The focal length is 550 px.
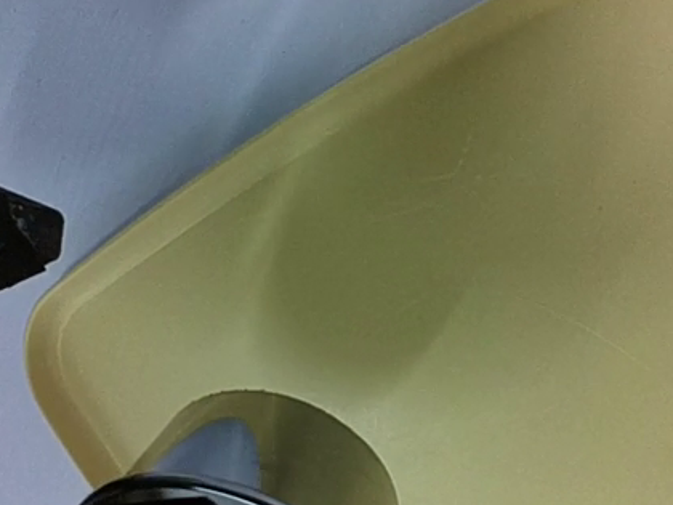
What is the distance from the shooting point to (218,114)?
175 millimetres

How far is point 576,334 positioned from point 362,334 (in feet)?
0.224

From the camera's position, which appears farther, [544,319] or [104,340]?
[104,340]

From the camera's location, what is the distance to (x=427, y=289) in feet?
0.552

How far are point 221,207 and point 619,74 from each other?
13.4 centimetres

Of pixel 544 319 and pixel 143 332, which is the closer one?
pixel 544 319

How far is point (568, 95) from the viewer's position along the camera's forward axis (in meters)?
0.155

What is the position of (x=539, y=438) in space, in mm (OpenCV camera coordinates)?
(67, 62, 168)

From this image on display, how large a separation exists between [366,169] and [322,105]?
2.4 cm

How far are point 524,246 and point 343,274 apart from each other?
0.057 metres

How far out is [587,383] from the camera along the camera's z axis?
163 mm

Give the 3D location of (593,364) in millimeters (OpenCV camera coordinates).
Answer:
(83, 36, 162)

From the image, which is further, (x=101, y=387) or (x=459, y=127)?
(x=101, y=387)

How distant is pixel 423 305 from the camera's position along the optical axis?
0.169 m

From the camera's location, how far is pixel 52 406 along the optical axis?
186 mm

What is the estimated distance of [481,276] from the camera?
0.165 metres

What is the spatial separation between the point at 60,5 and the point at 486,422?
21.6 centimetres

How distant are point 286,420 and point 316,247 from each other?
8.4 cm

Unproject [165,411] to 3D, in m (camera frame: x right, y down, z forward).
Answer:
(-0.062, 0.056, 0.187)

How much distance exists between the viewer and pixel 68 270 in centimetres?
18.9

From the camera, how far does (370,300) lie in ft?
0.562
